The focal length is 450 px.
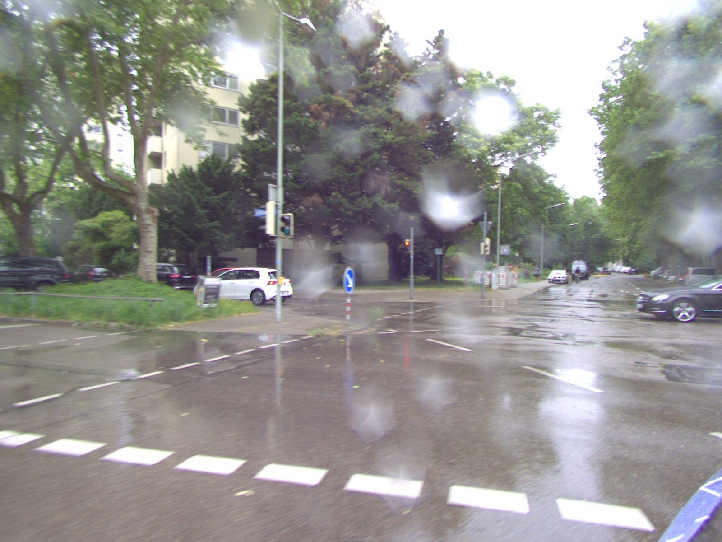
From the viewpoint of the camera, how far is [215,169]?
30573mm

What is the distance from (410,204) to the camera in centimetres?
2856

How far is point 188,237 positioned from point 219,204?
2.98 metres

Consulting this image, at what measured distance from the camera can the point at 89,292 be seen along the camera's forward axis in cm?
1488

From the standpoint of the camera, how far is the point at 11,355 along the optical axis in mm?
7585

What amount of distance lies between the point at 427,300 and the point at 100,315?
1405 cm

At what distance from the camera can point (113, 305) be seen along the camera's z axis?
11518 mm

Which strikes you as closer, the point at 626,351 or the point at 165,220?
the point at 626,351

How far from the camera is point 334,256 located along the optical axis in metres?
35.5

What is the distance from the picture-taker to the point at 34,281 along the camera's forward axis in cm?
1794

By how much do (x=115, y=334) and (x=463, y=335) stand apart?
785 cm

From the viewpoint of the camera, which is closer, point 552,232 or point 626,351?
point 626,351

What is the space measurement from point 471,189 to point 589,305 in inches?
560

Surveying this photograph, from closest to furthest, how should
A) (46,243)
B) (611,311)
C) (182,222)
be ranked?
(611,311), (182,222), (46,243)

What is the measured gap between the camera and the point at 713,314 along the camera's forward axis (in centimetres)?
1262

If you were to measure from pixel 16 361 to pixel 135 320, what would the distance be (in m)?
4.24

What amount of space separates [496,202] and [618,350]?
2572 cm

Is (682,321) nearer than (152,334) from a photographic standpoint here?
No

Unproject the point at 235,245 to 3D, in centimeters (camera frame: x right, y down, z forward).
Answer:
(-833, -165, 2966)

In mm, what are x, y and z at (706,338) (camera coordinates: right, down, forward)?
(7230, 1348, 9499)

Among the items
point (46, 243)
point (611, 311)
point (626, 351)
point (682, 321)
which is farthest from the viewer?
point (46, 243)

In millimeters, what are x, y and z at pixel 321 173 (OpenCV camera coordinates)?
(-2238, -5234, 24881)

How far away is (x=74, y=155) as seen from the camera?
14.9 m
